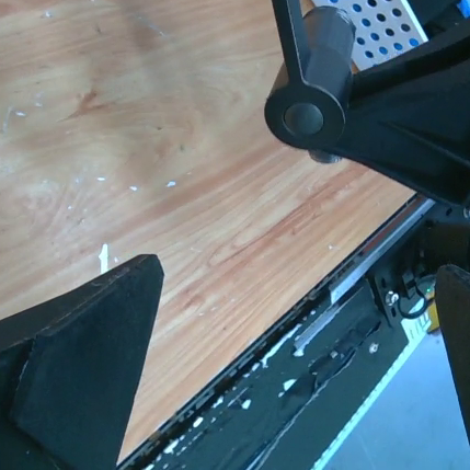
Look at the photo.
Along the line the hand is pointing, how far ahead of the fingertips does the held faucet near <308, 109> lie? 0.052 m
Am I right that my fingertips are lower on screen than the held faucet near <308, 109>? yes
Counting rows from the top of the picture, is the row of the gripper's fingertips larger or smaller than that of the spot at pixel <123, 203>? larger
